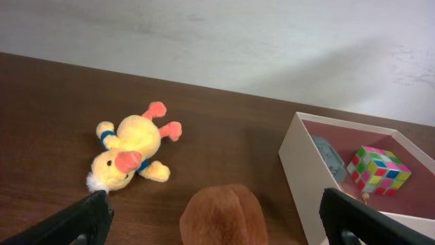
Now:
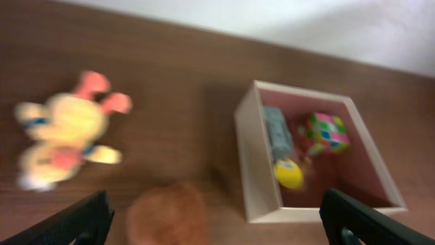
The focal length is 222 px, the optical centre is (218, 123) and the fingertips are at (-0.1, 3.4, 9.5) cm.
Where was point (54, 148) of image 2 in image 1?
[120, 152]
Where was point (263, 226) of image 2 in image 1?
out of view
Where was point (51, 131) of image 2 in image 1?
[119, 140]
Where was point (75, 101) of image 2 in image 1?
[142, 118]
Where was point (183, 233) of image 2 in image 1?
[244, 216]
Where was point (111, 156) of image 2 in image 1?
[163, 172]
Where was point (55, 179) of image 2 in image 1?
[113, 181]
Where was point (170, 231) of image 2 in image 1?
[231, 213]
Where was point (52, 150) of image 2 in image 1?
[118, 154]
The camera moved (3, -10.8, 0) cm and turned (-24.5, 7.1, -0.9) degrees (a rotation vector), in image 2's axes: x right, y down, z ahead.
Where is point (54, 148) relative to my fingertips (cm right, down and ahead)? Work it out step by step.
In image 1: (120, 152)
Lens distortion: small
Corrected for the turn = (120, 152) rotated by (24.5, -7.1, 0.9) degrees = (80, 51)
Shift in y = 51 − 148 = -97 px
Pixels from centre = 51 − 123 = -72 px
Depth = (focal length × move down − pixels from centre × move ahead) ÷ shift = (222 × (-10.8) − (-72) × 0) ÷ (-97) = (-2397.6 − 0) ÷ (-97) = -2397.6 ÷ (-97) = 24.7 cm
Right of the camera ≈ -18.6 cm
Down from the camera ≈ 2.8 cm
Offset = (right, down, depth) − fingertips = (-18.6, 2.8, 24.7) − (-0.1, 3.4, 9.5) = (-18.5, -0.6, 15.2) cm
If I closed now, would that point be between the fingertips? no
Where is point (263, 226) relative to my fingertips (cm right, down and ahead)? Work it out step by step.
In image 1: out of view, so can't triangulate
Depth by eye ≈ 31.5 cm
Right of the camera ≈ 6.4 cm
Down from the camera ≈ 14.8 cm
Offset = (right, down, depth) − fingertips = (6.4, 14.8, 31.5) − (-0.1, 3.4, 9.5) = (6.5, 11.4, 22.0) cm
If I closed now, would that point be between the fingertips? no
